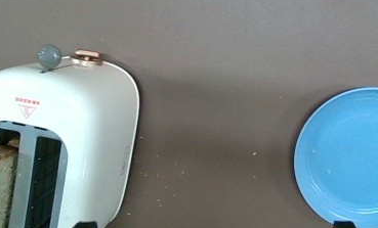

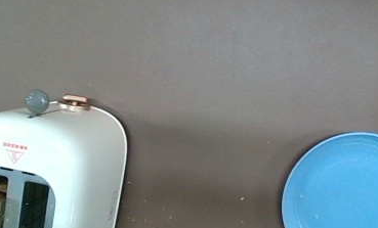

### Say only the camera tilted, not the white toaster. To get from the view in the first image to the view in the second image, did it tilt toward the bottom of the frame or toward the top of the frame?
toward the top of the frame

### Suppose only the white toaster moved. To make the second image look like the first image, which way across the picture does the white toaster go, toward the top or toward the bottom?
toward the top

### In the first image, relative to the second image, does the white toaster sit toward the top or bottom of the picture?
top

